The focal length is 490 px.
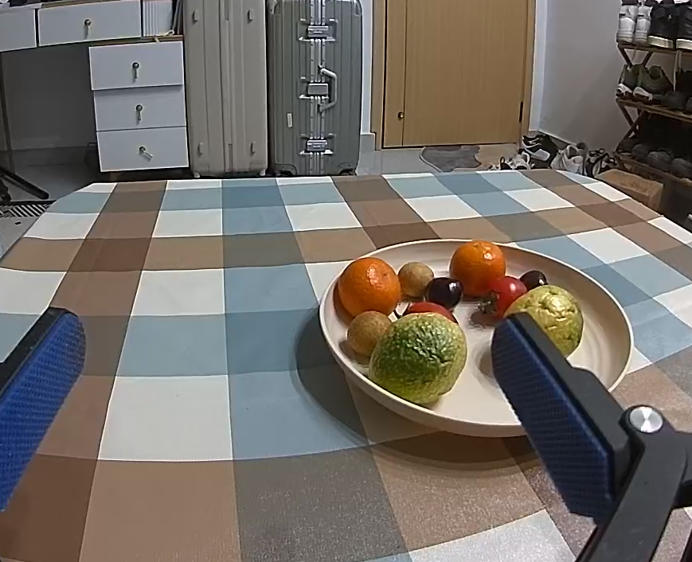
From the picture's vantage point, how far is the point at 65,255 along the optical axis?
0.427 metres

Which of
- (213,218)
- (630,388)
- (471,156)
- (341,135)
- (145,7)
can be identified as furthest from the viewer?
(471,156)

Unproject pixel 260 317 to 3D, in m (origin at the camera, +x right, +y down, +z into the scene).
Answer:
(-0.064, 0.029, 0.371)

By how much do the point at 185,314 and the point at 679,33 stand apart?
1.983 metres

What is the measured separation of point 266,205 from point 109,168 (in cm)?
166.2

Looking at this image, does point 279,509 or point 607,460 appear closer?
point 607,460

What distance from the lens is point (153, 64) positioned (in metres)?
1.712

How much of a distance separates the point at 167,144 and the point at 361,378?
1.918m

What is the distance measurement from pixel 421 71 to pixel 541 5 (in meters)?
0.989

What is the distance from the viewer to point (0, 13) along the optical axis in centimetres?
129.5

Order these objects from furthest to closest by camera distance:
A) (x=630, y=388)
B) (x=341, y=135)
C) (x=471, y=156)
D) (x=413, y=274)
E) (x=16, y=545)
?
(x=471, y=156) → (x=341, y=135) → (x=413, y=274) → (x=630, y=388) → (x=16, y=545)

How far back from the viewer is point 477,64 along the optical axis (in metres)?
2.689

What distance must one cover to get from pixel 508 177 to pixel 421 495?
56.4 centimetres

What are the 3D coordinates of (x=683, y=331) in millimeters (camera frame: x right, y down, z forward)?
(290, 62, 348)

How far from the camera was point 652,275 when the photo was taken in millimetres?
436

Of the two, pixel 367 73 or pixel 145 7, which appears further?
pixel 367 73

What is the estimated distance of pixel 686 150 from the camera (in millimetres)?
1664

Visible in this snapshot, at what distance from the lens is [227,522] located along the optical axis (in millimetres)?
213

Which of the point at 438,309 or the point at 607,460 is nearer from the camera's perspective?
the point at 607,460

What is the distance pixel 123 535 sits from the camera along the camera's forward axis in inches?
7.66

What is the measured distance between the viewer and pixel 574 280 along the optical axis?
37.8cm

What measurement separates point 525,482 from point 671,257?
37.5 centimetres

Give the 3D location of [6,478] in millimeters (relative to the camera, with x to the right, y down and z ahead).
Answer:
(-59, 41, 69)
